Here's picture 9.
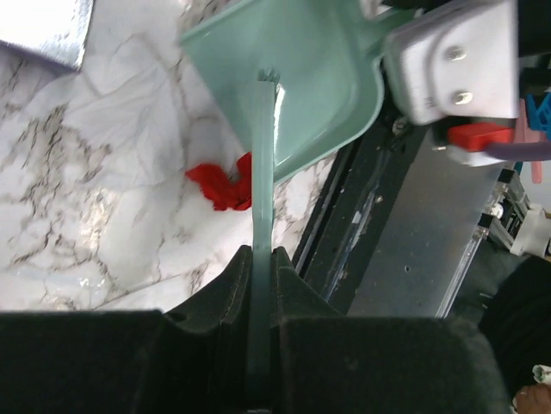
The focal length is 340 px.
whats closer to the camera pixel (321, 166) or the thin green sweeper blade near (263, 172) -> The thin green sweeper blade near (263, 172).
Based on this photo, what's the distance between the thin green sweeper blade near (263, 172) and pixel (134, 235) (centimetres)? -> 15.0 centimeters.
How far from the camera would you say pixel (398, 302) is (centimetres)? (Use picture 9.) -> 60.2 centimeters.
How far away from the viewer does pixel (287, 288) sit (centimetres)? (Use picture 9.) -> 9.4 centimeters.
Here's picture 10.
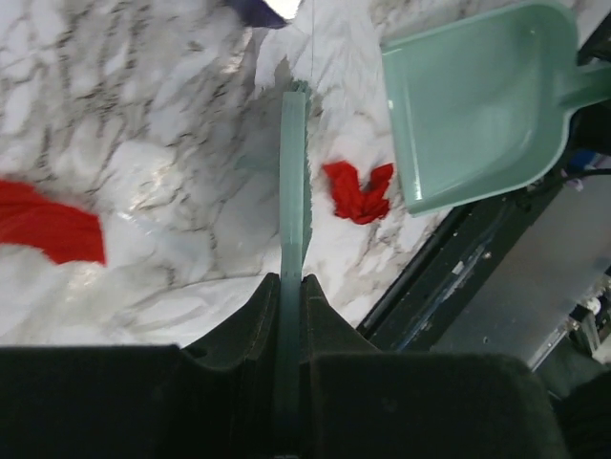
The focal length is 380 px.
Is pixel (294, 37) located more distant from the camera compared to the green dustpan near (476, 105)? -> No.
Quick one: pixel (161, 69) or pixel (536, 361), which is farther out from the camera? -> Pixel (536, 361).
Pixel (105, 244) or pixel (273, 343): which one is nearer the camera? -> Pixel (273, 343).
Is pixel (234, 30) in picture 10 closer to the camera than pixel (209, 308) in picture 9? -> No.
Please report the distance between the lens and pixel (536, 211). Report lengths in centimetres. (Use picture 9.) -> 87.6 centimeters.
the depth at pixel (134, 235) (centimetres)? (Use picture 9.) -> 25.4 centimeters.
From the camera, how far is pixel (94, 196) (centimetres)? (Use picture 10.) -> 19.9 centimeters.
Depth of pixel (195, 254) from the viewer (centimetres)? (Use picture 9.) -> 29.6 centimeters.
